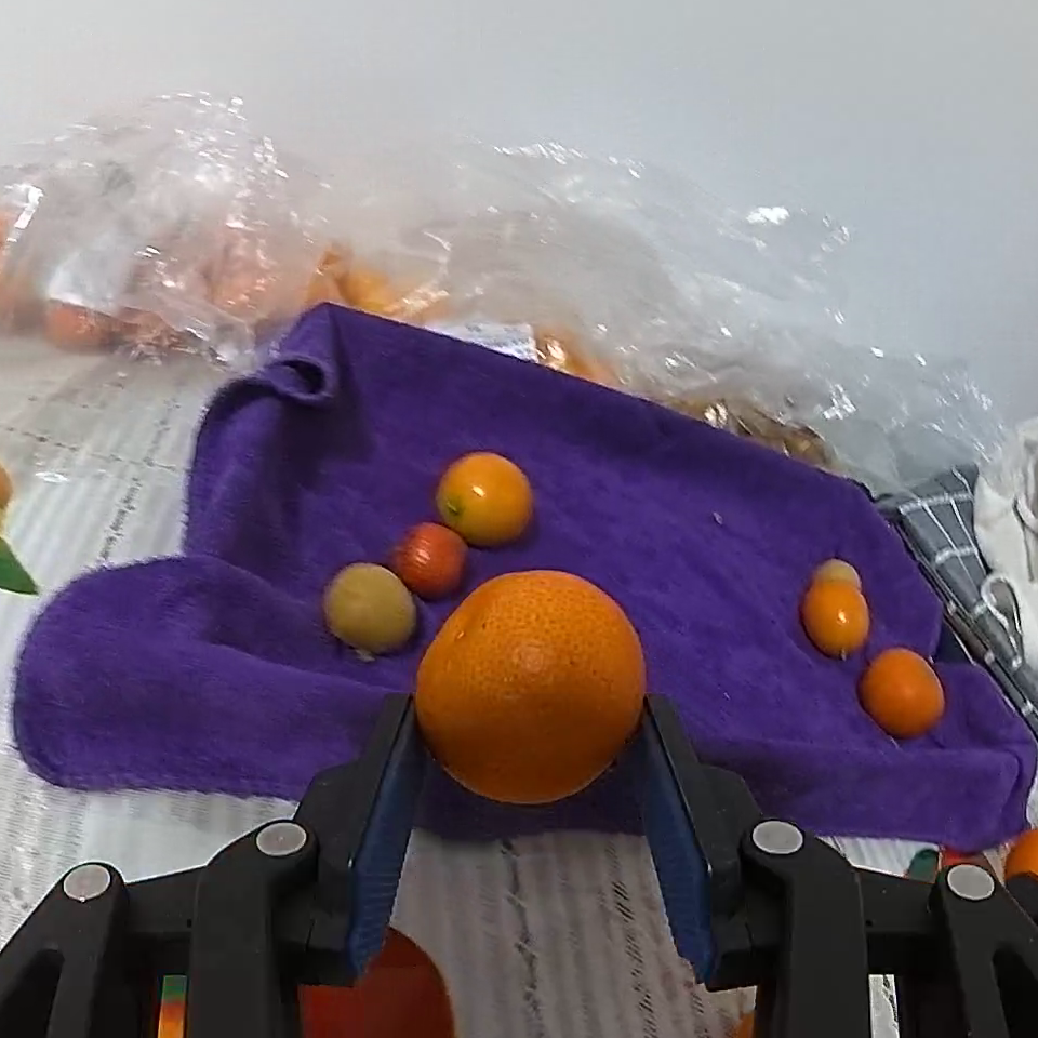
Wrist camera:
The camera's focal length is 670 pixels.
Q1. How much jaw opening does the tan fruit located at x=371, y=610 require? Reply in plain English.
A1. For the tan fruit located at x=371, y=610, the width is 2.7 cm.

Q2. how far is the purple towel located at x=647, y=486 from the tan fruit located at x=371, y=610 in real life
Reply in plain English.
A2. The estimated distance from the purple towel located at x=647, y=486 to the tan fruit located at x=371, y=610 is 19.1 cm.

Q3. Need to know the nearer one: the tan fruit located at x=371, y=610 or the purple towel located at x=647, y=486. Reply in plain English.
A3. The nearer to the camera, of the tan fruit located at x=371, y=610 and the purple towel located at x=647, y=486, is the tan fruit.

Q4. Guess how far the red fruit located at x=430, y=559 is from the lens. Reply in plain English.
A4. Along the camera's viewing axis, the red fruit located at x=430, y=559 is 20.6 cm out.

